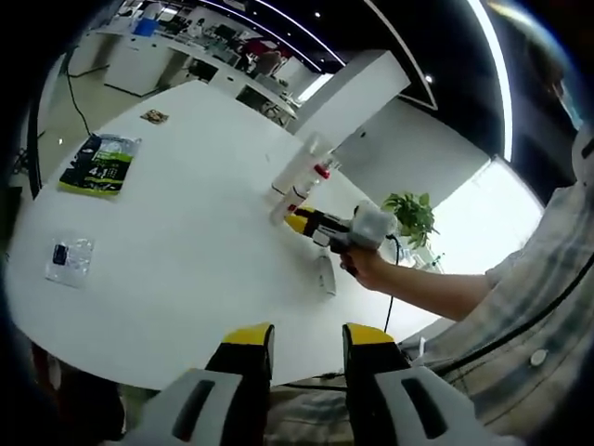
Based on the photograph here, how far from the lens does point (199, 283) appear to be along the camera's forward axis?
7.89 inches

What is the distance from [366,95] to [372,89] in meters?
0.140

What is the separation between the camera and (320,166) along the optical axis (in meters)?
0.396

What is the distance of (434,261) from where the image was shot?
111.6 centimetres

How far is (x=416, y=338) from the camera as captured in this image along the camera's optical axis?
2.927 feet

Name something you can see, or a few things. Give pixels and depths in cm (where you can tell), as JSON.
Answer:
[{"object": "small clear bag", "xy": [68, 258]}, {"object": "small white bottle", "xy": [326, 278], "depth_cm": 35.9}, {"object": "potted plant", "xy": [413, 216], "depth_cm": 100.6}, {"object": "green-black packet", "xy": [96, 163]}]

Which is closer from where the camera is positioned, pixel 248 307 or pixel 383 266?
pixel 248 307

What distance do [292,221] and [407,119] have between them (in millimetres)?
3494

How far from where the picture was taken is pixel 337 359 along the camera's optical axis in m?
0.270

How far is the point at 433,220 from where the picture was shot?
1.004m

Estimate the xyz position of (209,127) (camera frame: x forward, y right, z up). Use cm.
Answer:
(43.9, -26.9, 29.8)

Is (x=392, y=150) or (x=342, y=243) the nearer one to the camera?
(x=342, y=243)

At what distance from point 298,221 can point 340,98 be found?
2640 millimetres

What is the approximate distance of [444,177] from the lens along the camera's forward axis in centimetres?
210.5

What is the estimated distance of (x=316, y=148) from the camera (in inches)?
14.15

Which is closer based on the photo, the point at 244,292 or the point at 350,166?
the point at 244,292

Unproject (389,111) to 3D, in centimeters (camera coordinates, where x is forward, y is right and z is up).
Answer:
(291.3, 157.2, 230.8)

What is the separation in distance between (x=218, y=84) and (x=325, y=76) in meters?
4.843
